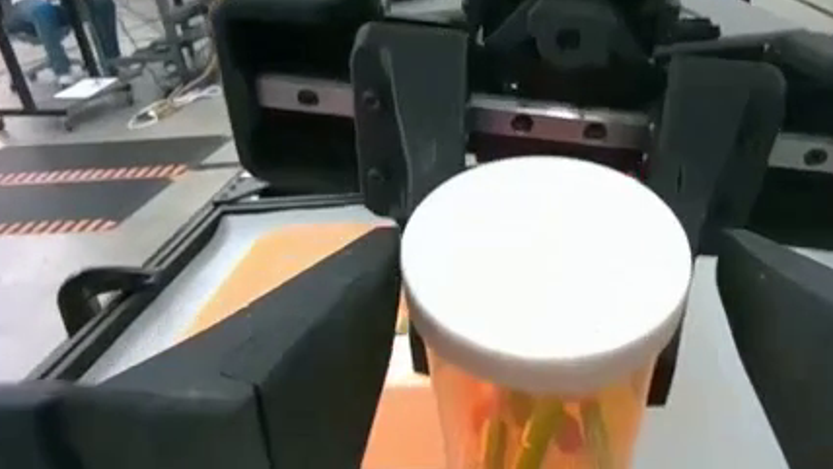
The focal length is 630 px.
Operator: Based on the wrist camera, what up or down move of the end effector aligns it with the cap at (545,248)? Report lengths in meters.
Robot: 0.007 metres up.
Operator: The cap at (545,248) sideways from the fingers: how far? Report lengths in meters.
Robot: 0.004 metres to the left.
